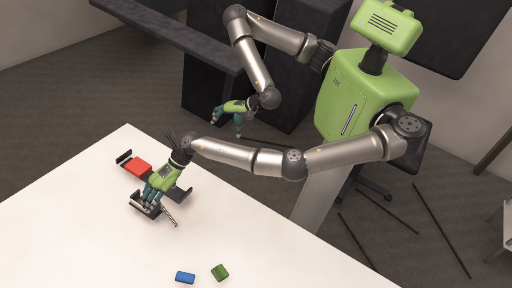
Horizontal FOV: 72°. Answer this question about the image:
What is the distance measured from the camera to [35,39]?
115.14 inches

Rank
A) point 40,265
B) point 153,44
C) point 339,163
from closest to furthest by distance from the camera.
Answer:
1. point 339,163
2. point 40,265
3. point 153,44

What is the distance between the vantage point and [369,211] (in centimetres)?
246.9

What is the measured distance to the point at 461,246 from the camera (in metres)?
2.400

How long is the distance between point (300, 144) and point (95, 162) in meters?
1.757

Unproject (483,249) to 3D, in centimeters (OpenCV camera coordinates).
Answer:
(156.8, 72.7, 241.9)

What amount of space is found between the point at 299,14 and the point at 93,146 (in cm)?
153.8

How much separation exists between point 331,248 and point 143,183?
2.525ft

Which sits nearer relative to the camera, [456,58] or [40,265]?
[40,265]

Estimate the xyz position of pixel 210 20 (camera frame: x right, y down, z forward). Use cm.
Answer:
(-29.6, -80.4, 228.5)

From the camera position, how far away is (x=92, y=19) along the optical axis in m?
3.320

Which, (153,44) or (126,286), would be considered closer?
(126,286)

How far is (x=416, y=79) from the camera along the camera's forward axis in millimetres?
2977

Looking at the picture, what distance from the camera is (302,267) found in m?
1.251

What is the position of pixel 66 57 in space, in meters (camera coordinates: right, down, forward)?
(-1.668, -0.761, 3.090)

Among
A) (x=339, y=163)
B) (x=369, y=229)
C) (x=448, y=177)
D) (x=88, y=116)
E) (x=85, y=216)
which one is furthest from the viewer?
(x=448, y=177)

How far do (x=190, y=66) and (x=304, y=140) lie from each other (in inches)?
42.56

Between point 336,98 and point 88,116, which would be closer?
point 336,98

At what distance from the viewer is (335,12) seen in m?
2.258

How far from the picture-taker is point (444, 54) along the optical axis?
82.78 inches

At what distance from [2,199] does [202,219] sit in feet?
4.658

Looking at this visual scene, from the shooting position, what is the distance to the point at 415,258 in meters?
2.255

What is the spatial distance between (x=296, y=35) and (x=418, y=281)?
172.7cm
